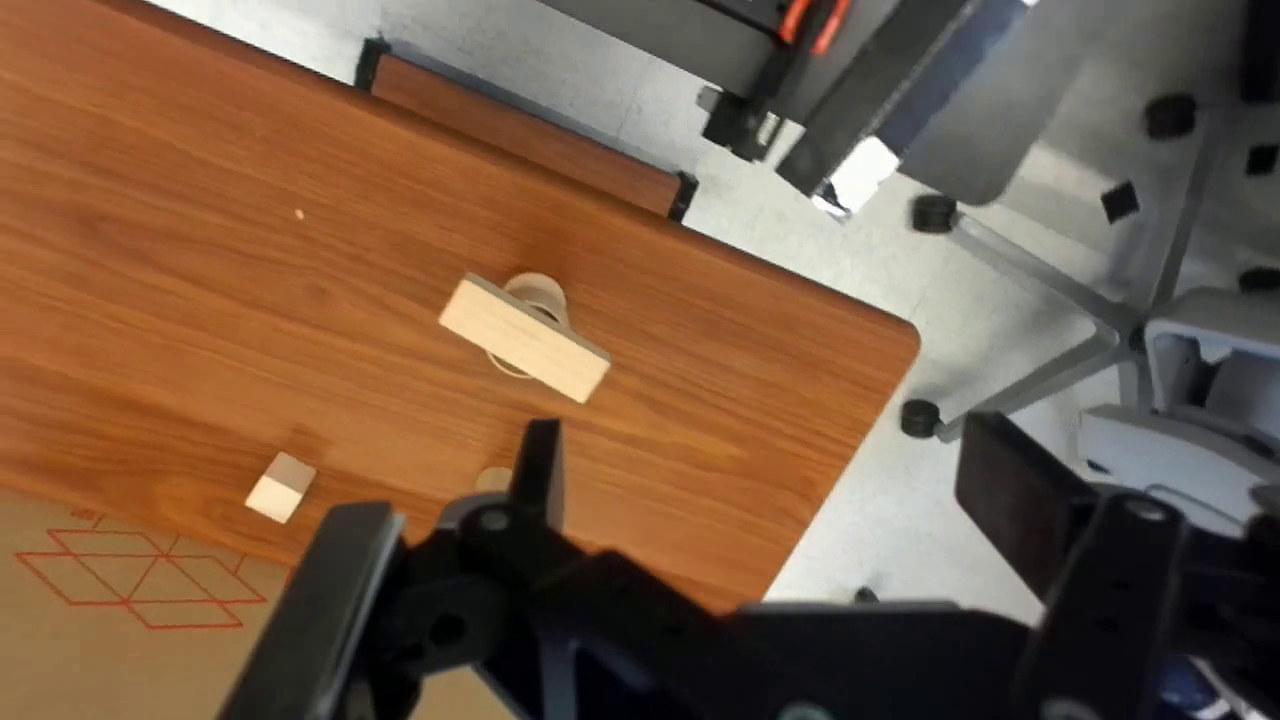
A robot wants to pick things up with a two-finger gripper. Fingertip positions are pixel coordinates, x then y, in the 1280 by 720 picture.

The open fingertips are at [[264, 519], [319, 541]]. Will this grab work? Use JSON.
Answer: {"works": false, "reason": "misses"}

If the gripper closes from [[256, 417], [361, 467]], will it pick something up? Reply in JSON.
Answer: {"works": false, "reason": "misses"}

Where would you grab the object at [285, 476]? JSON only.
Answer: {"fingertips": [[255, 460], [323, 493]]}

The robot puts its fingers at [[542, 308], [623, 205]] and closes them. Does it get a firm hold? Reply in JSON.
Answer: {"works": false, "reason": "finger_hits_object"}

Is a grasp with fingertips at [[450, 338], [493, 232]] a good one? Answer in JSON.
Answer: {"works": true}

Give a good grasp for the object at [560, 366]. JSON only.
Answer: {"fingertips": [[515, 378], [593, 288]]}

